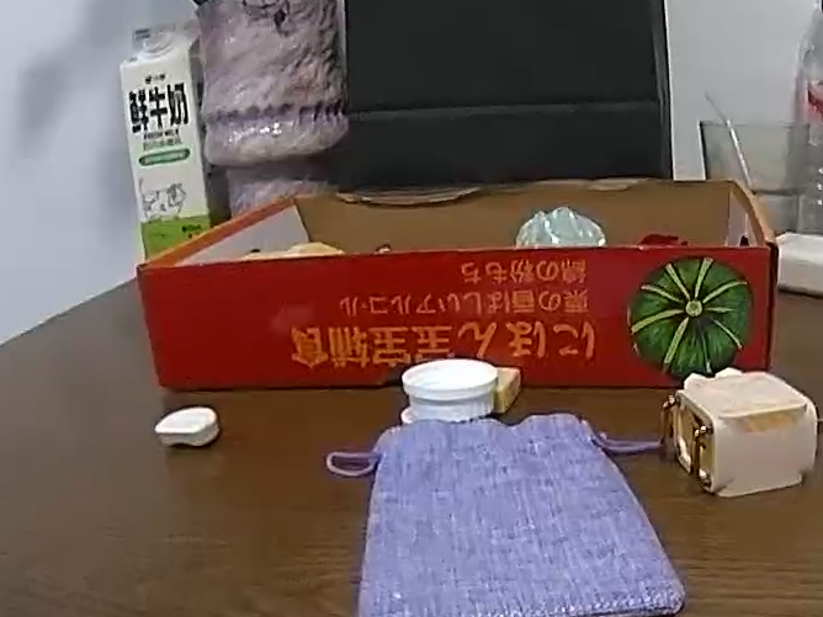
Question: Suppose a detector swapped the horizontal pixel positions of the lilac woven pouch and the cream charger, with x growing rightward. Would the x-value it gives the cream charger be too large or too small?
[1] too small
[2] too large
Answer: 1

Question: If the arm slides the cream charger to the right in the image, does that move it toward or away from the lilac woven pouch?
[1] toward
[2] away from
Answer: 2

